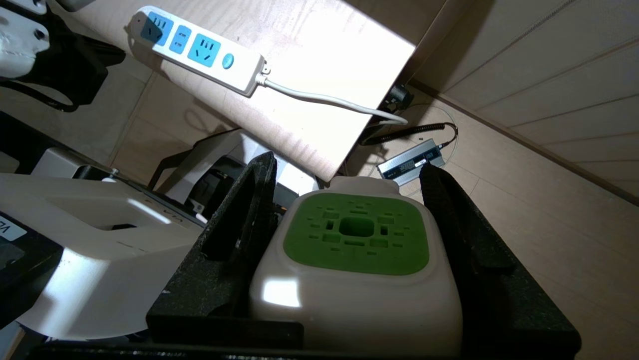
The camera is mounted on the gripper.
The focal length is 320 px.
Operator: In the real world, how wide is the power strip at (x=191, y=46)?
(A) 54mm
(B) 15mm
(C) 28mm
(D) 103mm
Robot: A
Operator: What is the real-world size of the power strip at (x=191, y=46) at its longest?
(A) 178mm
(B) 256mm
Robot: A
